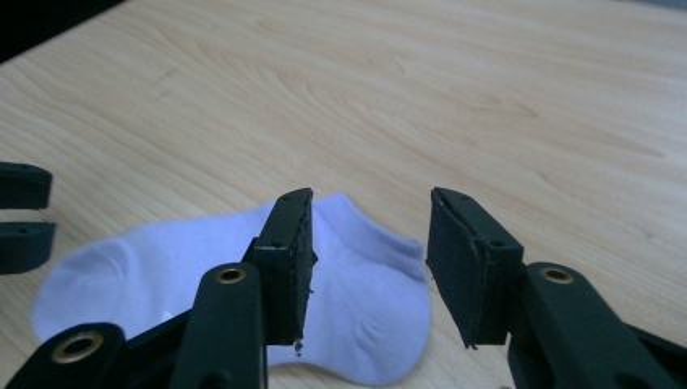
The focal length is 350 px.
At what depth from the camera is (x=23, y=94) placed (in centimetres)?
27.6

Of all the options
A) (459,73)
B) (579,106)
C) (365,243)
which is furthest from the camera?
(459,73)

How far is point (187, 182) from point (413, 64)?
0.183 meters

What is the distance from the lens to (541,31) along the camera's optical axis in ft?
0.927

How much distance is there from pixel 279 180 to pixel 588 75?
9.00 inches

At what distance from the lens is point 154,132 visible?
24.0 centimetres

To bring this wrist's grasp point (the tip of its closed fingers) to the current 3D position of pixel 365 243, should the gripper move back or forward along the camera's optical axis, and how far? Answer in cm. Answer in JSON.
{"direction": "forward", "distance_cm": 6.7}

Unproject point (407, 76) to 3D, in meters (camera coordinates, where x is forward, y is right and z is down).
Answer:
(0.258, 0.048, -0.087)

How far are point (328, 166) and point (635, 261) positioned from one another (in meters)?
0.162

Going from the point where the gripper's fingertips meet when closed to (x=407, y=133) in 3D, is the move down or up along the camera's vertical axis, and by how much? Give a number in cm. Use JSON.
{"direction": "up", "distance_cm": 4.7}

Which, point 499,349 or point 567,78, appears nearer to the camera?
point 499,349

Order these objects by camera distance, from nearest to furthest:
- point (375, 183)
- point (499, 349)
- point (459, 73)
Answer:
point (499, 349)
point (375, 183)
point (459, 73)

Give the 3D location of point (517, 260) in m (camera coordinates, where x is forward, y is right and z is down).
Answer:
(0.071, 0.036, 0.013)

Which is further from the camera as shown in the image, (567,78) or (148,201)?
(567,78)

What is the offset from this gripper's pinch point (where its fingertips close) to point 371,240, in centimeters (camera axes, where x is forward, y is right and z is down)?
(6.7, 0.6, 1.5)

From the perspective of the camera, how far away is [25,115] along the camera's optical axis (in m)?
0.260

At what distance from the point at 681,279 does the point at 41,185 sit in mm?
309

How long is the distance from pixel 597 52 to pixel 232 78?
0.907 feet

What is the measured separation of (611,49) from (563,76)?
56 millimetres

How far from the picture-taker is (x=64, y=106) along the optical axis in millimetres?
264

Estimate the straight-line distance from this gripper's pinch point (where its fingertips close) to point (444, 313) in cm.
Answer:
7.3

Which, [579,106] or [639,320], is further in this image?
[579,106]

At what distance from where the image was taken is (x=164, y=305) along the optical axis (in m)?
0.162

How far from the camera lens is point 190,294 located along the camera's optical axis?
0.163 meters

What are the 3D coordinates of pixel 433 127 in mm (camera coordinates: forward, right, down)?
(226, 59, -44)

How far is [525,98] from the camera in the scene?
0.777ft

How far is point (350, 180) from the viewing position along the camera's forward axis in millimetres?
204
